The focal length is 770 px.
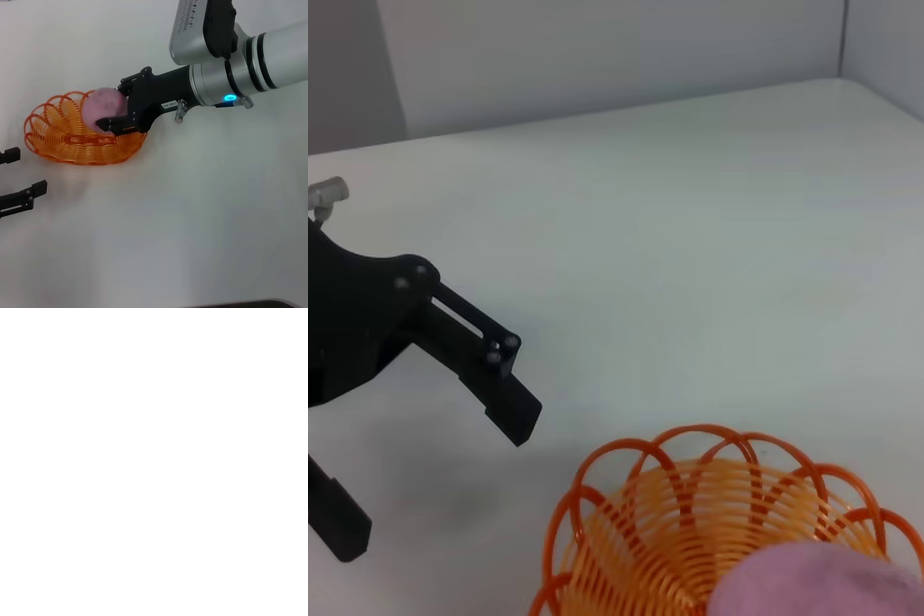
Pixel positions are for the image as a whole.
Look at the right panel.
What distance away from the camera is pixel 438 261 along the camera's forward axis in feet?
1.660

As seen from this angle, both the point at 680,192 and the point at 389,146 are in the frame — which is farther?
the point at 389,146

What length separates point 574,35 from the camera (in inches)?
26.65

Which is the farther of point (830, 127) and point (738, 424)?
point (830, 127)

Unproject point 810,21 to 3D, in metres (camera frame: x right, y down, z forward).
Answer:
(0.181, -0.267, 0.722)

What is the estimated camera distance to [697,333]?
420 mm

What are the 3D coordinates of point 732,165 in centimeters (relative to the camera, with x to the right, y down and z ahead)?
(9.0, -11.1, 60.1)

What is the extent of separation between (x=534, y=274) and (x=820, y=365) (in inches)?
7.42

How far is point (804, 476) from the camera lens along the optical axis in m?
0.283

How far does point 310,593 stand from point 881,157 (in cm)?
48.8

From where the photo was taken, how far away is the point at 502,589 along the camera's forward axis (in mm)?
294

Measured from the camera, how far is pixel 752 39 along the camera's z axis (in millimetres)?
718

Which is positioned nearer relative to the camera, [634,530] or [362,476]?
[634,530]

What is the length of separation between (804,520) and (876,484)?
63 mm

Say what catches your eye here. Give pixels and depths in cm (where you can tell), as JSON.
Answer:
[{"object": "basket", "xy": [691, 507], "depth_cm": 28.8}, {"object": "peach", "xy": [832, 584]}]

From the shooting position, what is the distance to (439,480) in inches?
13.54

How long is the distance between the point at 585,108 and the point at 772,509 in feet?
1.678

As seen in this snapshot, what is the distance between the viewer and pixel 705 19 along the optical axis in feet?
2.288
